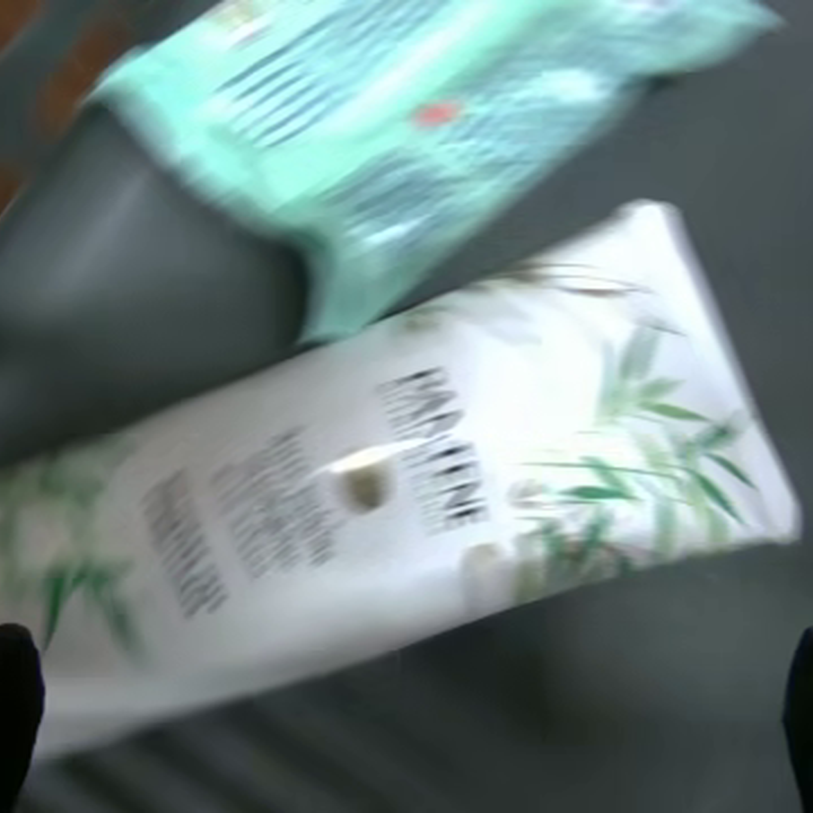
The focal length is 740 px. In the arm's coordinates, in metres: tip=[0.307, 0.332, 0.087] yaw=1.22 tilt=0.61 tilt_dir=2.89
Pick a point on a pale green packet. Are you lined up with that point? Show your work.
Pale green packet: pixel (364, 120)
Going straight down, the gripper lands at: (410, 622)
Error right in the picture ≈ -0.010 m
Error up in the picture ≈ 0.101 m
Picture right, in the arm's axes = (cos(yaw), sin(yaw)) = (cos(1.22), sin(1.22)) = (0.344, 0.939)
Picture up, in the arm's axes = (-sin(yaw), cos(yaw)) = (-0.939, 0.344)
Move = error right × picture right + error up × picture up = -0.010 × (0.344, 0.939) + 0.101 × (-0.939, 0.344) = (-0.098, 0.025) m
New position = tip + move = (0.307, 0.332) + (-0.098, 0.025) = (0.209, 0.357) m
Length of the move = √((-0.098)² + 0.025²) = 0.101 m
Lined up (within 0.02 m)? 0.101 ≥ 0.02, so no
